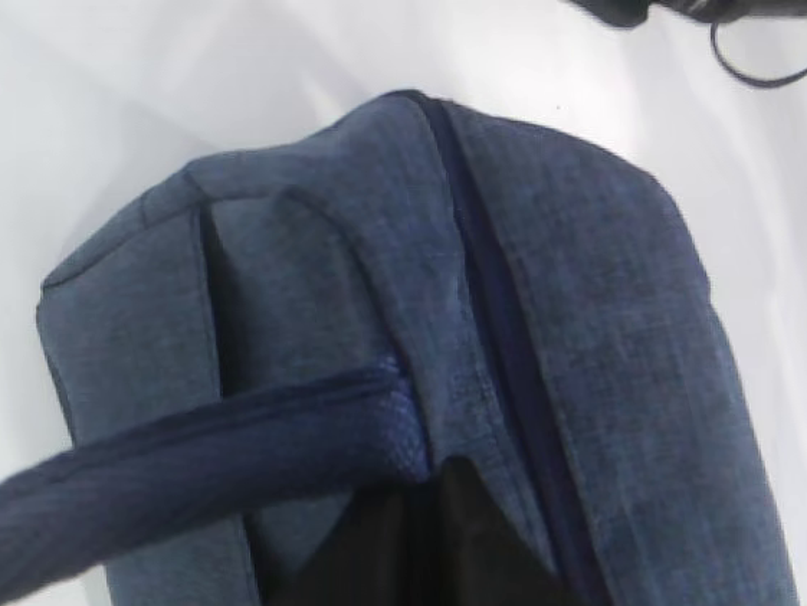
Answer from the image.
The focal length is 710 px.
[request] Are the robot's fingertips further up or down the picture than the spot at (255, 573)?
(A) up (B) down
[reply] (A) up
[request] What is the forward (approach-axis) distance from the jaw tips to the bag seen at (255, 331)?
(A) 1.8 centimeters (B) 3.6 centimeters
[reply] (B) 3.6 centimeters
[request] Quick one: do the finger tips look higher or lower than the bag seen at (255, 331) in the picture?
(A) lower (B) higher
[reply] (A) lower
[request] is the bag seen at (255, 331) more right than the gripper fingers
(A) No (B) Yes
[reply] (A) No
